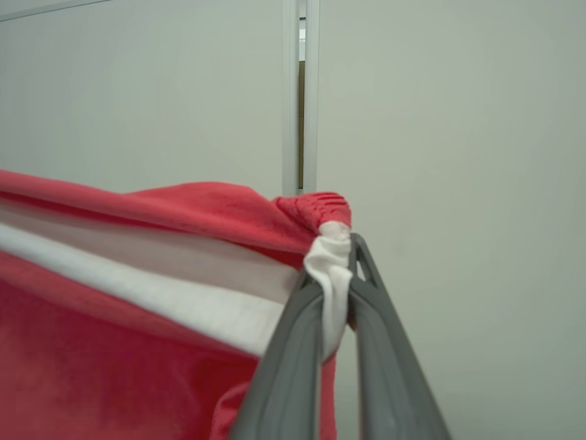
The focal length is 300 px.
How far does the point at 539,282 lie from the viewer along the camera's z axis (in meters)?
0.571

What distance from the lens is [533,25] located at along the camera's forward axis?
564 mm

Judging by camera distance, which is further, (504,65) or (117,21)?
(117,21)

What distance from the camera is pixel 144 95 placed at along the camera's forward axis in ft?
2.728

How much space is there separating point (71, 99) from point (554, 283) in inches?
50.83

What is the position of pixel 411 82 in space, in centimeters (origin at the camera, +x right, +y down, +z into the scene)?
(26.3, -30.5, 63.7)

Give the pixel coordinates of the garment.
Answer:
(91,317)

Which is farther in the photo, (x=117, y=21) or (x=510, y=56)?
(x=117, y=21)

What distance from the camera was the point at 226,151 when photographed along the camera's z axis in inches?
30.61

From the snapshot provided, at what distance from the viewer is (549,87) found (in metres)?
0.561

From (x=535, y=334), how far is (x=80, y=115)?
4.130 feet

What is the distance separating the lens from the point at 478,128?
1.970 ft

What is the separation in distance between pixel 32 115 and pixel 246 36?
676 mm

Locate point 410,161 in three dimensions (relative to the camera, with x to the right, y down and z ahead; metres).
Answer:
(0.260, -0.130, 0.638)

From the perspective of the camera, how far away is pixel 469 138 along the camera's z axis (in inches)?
23.83

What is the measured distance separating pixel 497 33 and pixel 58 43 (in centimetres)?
114.1

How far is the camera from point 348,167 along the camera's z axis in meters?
0.677

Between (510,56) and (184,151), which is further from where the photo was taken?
(184,151)
